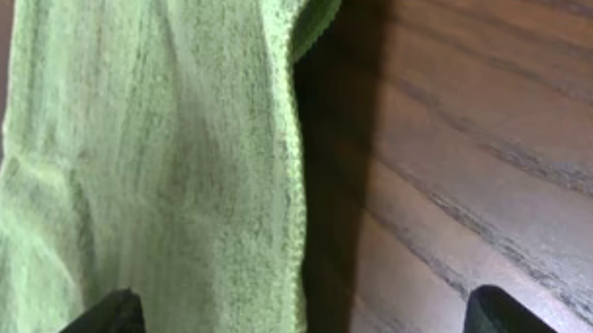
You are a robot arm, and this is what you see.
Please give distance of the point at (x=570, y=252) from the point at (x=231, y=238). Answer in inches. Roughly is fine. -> 4 inches
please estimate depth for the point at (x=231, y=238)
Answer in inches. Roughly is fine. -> 8 inches
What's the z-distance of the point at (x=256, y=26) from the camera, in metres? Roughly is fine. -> 0.18 metres
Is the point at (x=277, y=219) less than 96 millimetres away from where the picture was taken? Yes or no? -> no
